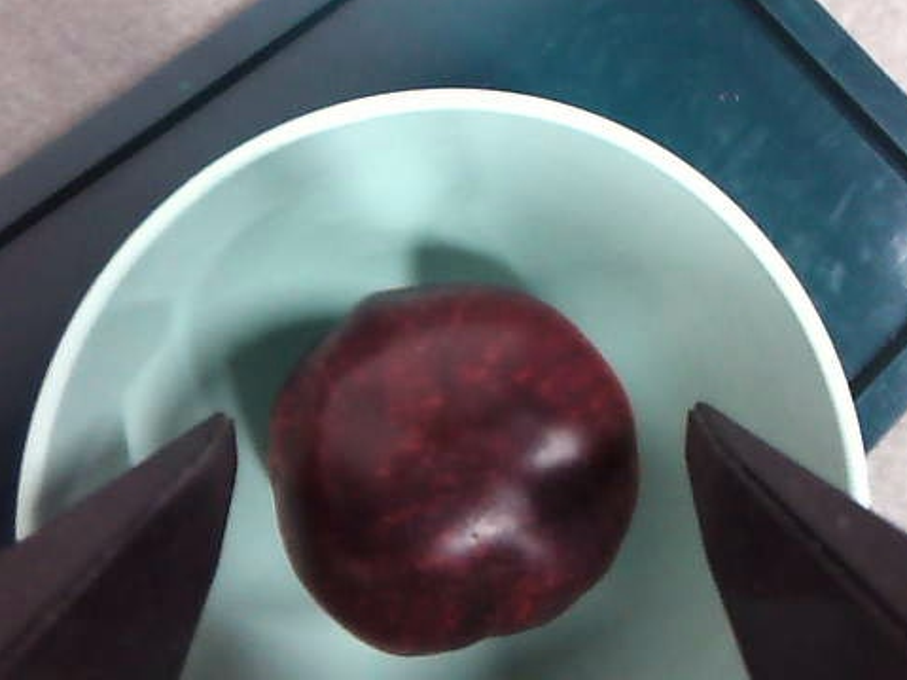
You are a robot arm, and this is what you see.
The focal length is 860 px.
Report the depth value at the plum. Answer in m.

0.119m

Report the depth value at the bowl. Answer in m.

0.143m

Before I pick it up, is the plum wider than 0.091m? Answer yes or no.

No

What's the distance between the plum at pixel (455, 465) and the bowl at pixel (737, 285)? Answer in m.

0.057m

